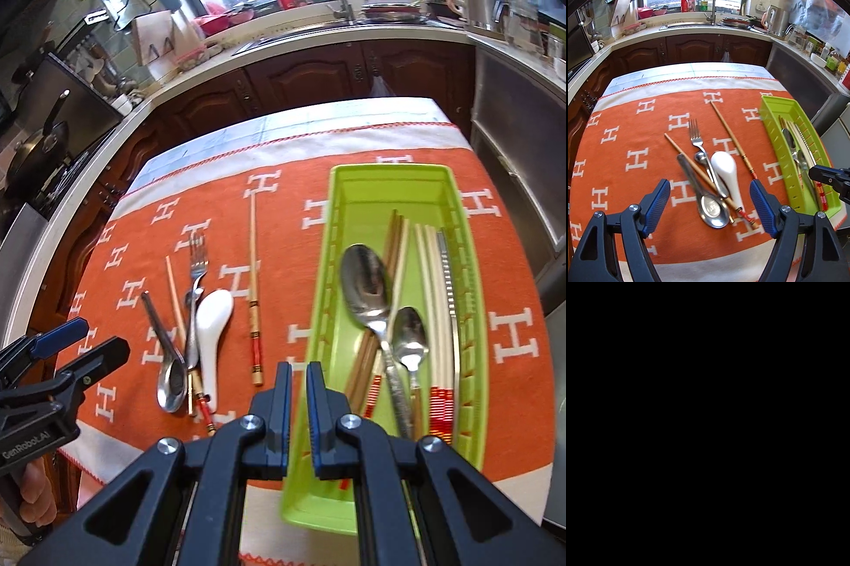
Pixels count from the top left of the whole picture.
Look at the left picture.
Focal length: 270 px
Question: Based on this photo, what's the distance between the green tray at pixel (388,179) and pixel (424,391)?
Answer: 19.8 cm

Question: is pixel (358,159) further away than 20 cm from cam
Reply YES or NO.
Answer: YES

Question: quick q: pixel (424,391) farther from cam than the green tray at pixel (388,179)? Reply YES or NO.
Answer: NO

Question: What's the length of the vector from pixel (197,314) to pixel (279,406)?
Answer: 18.5 cm

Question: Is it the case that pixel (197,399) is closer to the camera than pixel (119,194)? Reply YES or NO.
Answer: YES

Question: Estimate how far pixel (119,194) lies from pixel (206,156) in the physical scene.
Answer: 37.2 cm

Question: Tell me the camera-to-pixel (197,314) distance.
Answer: 25.1 cm

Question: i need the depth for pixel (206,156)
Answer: 44.9 cm

